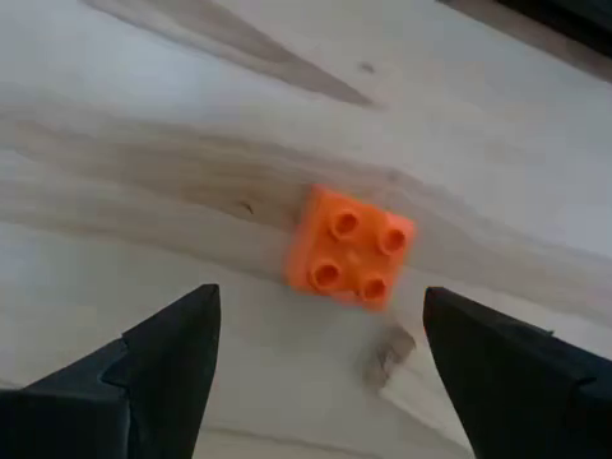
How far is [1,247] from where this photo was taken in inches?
4.99

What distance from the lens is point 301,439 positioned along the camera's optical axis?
6.35 inches

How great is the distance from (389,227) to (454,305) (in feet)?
0.134

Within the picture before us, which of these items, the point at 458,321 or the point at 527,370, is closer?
the point at 527,370

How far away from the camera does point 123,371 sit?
0.062 m

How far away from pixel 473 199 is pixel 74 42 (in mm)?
142

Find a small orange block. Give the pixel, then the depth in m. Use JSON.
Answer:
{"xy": [351, 249], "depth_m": 0.130}

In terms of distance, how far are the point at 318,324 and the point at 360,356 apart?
22 mm

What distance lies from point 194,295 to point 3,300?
0.078m

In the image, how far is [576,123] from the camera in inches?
6.13

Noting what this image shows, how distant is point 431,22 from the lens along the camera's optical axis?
13.8cm

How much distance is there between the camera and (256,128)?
0.135 meters

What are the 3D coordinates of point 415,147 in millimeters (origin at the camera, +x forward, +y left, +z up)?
(146, -38, 29)

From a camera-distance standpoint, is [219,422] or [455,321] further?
[219,422]

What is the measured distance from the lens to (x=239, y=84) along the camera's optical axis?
0.429ft

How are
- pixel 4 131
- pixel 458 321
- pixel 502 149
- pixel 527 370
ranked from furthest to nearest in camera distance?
pixel 502 149
pixel 4 131
pixel 458 321
pixel 527 370

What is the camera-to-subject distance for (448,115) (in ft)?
0.479

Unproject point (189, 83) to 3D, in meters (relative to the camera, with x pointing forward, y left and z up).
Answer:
(0.128, 0.036, 0.046)
